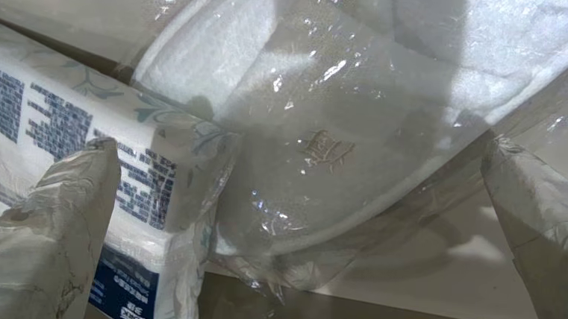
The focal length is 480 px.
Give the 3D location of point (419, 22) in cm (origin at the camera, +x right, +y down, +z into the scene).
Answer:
(4.3, -4.4, 15.8)

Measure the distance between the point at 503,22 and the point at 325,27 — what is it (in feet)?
0.182

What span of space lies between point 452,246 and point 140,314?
145 mm

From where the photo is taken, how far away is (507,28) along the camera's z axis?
154 millimetres

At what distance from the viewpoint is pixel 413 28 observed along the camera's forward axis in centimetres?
15.9

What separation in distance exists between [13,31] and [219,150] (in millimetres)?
140

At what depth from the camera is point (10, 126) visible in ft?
0.669

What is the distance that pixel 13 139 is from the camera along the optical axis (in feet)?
0.670

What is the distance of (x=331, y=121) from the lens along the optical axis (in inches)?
6.95

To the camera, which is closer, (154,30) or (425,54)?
(425,54)

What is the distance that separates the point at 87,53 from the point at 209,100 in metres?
0.095

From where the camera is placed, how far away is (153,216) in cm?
17.8

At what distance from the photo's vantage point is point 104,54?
0.241 metres

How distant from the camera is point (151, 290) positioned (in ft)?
0.629

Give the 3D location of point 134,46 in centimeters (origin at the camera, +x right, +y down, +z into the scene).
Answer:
(-7.3, -5.5, 23.4)

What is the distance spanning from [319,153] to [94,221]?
10.2 cm

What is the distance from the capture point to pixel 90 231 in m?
0.095

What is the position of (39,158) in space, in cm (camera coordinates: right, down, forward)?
(-10.4, 0.0, 19.9)

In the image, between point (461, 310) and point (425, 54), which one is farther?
point (461, 310)

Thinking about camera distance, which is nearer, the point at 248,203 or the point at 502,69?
the point at 502,69

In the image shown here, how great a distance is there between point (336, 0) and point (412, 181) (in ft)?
0.240
